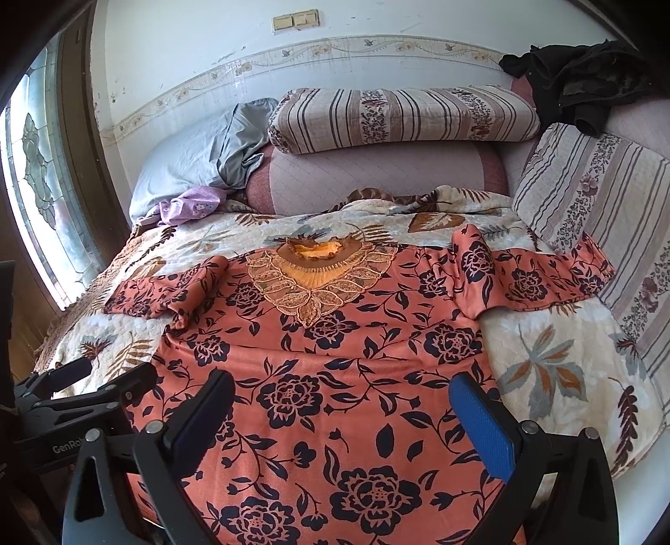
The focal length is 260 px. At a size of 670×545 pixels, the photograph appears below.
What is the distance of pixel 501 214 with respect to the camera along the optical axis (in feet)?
1.879

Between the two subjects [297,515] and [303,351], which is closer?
[297,515]

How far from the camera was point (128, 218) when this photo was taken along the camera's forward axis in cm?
96.1

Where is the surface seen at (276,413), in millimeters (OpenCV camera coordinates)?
(-67, 126, 249)

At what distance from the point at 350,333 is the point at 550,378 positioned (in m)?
0.273

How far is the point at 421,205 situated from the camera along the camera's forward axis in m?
0.595

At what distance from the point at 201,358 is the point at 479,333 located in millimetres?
381

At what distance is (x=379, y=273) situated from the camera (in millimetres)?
432

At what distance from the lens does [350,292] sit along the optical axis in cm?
40.4

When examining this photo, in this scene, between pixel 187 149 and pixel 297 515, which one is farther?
pixel 187 149

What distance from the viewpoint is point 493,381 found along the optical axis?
24.3 cm

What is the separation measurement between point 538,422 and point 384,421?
0.592 ft

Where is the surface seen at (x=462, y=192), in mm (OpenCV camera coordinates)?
(323, -270, 586)

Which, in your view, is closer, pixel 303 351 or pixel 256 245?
pixel 303 351

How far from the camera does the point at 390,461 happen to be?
0.200 meters

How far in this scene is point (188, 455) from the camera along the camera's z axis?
63 millimetres

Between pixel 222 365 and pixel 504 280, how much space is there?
451 millimetres
